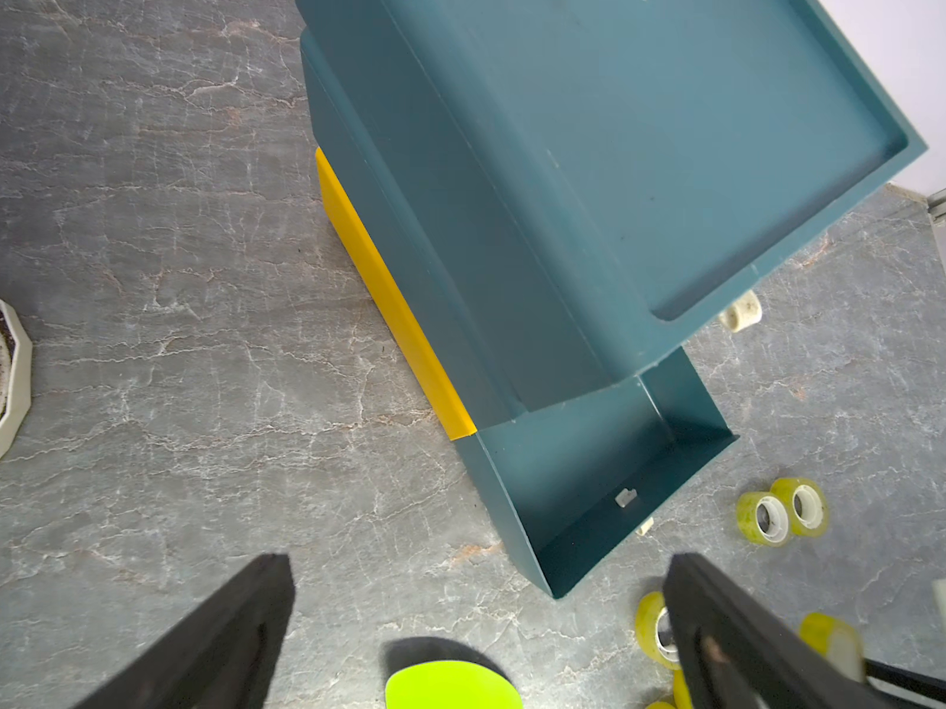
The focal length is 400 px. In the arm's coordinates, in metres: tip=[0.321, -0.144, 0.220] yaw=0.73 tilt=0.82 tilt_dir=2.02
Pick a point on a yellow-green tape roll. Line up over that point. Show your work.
Yellow-green tape roll: pixel (799, 493)
Spot straight below the gripper: (389, 516)
Error right in the picture ≈ 0.380 m
Error up in the picture ≈ 0.011 m
Picture right, in the arm's axes = (cos(yaw), sin(yaw)) = (cos(0.73), sin(0.73)) = (0.745, 0.667)
Picture up, in the arm's axes = (-sin(yaw), cos(yaw)) = (-0.667, 0.745)
Move = error right × picture right + error up × picture up = 0.380 × (0.745, 0.667) + 0.011 × (-0.667, 0.745) = (0.276, 0.262) m
Goal = tip + move = (0.321, -0.144) + (0.276, 0.262) = (0.597, 0.118) m
Distance to move = √(0.276² + 0.262²) = 0.381 m
Lined up already (within 0.02 m)? 0.381 ≥ 0.02, so no
